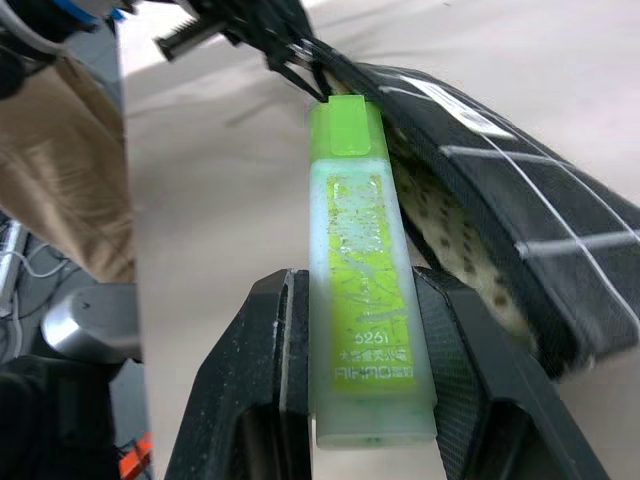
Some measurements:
the light green highlighter grasp width	2.2 cm.
distance from the small white label seen at (461, 112) to the light green highlighter seen at (370, 374)	11.5 cm.
